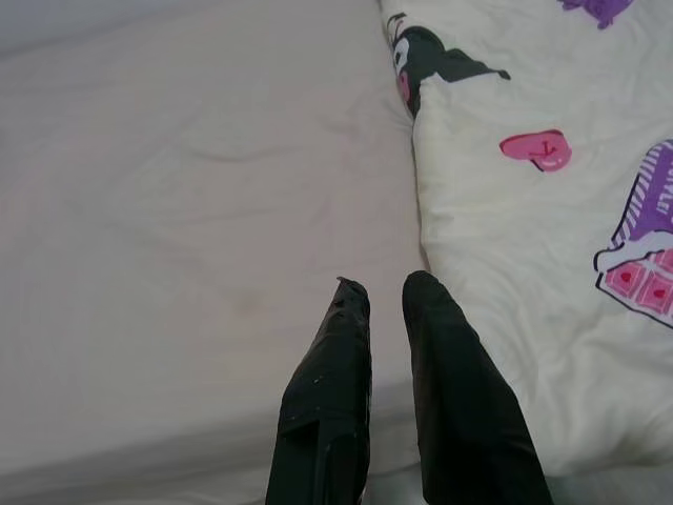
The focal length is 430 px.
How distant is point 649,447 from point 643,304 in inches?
4.11

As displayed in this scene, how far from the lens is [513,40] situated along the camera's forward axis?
0.54m

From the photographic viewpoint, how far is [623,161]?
406 mm

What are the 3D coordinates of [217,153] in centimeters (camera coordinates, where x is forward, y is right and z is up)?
(60.7, -17.4, 14.1)

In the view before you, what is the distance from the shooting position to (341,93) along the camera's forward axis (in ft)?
2.05

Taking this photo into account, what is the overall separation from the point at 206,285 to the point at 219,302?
2.9cm

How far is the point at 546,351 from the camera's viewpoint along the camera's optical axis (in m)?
0.33

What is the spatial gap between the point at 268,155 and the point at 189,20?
453 mm

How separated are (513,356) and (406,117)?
1.148 feet

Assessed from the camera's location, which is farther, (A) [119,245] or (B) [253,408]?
(A) [119,245]

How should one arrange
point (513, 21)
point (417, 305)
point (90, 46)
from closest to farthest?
point (417, 305), point (513, 21), point (90, 46)

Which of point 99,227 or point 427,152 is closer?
point 427,152

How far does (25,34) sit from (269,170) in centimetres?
70.6

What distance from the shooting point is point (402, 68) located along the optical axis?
1.839ft

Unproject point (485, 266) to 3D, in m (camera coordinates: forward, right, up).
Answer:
(0.372, 0.124, -0.012)

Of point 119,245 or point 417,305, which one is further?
point 119,245

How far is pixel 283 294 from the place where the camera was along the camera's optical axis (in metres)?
0.46

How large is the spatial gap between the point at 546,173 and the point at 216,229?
0.37 m

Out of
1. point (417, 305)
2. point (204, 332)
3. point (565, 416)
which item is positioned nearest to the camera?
point (417, 305)

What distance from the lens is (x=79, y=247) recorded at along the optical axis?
549mm

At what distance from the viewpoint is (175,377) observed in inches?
17.20

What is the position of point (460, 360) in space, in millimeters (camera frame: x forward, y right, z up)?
(71, 19, -17)

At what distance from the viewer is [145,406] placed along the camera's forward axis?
427mm
